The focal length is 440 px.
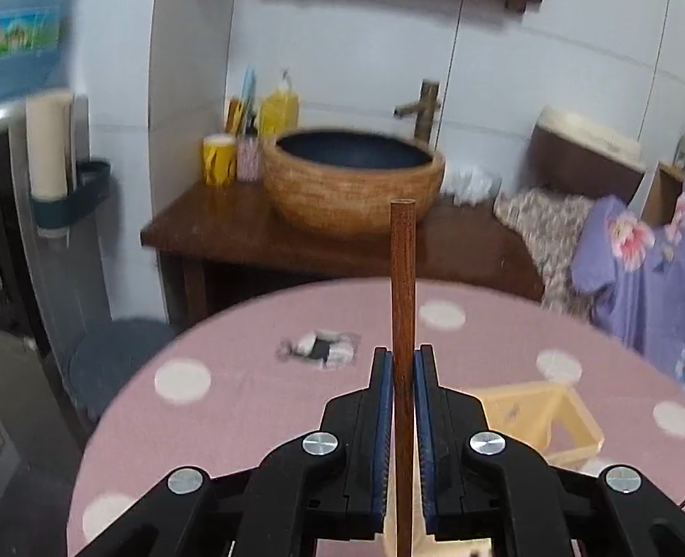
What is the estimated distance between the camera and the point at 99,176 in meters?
0.724

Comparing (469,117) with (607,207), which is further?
(469,117)

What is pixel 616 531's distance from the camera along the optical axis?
5.1cm

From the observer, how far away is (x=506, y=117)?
1.045 meters

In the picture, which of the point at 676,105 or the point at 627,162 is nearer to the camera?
the point at 627,162

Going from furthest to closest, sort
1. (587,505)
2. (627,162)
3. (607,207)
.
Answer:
(627,162)
(607,207)
(587,505)

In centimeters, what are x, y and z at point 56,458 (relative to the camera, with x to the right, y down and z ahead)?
(-78.4, 48.8, 91.8)

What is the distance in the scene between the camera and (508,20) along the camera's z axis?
2.991 ft

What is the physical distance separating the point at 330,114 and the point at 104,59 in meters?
0.605

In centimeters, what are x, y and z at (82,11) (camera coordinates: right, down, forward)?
(-55.5, -51.6, 64.9)

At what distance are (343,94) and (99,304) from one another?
0.817m

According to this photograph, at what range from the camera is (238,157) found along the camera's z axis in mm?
1038

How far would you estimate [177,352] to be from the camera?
529 mm

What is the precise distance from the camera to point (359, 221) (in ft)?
2.579

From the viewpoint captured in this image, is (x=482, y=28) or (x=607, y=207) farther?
(x=482, y=28)

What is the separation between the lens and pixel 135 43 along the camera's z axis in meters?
0.683

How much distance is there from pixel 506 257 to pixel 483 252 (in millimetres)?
48

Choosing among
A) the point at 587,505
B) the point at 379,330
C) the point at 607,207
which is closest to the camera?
the point at 587,505

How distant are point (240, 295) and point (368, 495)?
92.6 centimetres

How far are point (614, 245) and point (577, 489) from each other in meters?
0.794

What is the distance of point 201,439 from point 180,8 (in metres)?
0.803

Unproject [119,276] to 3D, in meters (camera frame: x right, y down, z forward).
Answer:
(-0.539, 0.003, 0.954)

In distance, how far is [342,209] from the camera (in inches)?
30.26
